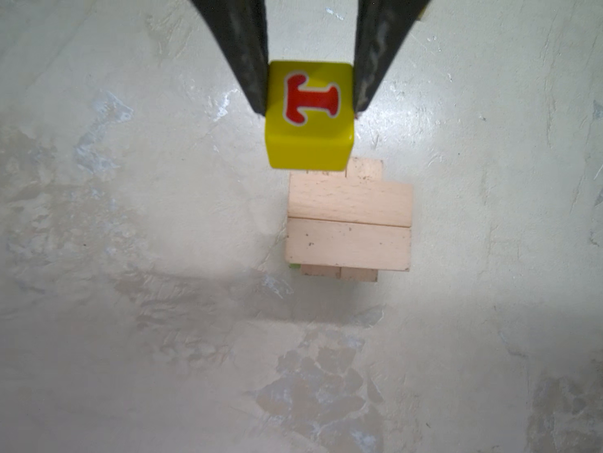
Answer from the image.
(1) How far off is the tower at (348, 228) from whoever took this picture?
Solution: 16cm
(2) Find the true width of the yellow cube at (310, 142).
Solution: 3cm
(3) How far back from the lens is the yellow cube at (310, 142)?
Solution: 9cm
